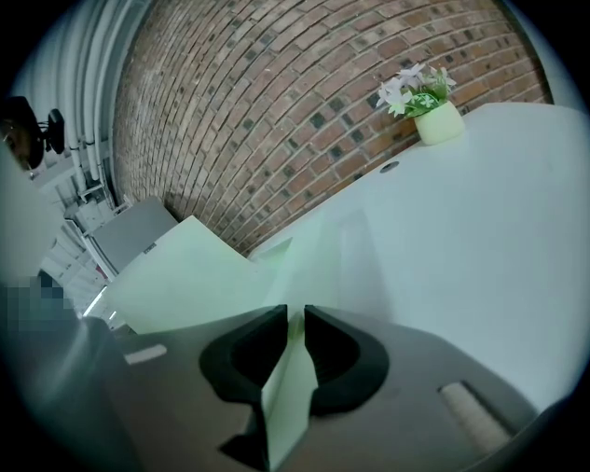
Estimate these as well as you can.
### Point (245, 198) or point (397, 148): which one is farther away from the camera? Reply in plain English.
Depth comparison of point (245, 198) and point (397, 148): the farther is point (245, 198).

### Point (396, 263) or point (361, 160): which one is farther away from the camera? Reply in plain English.
Depth comparison of point (396, 263) and point (361, 160): the farther is point (361, 160).

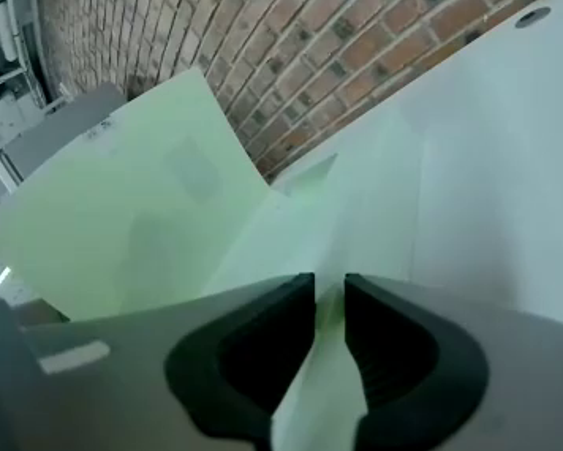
### Point (465, 81) or point (343, 86): which one is farther away from the camera? Reply in plain English.
Depth comparison of point (465, 81) and point (343, 86): the farther is point (343, 86).

### Point (453, 222) or point (486, 268): which one is farther away from the camera? Reply in plain English.
Depth comparison of point (453, 222) and point (486, 268): the farther is point (453, 222).

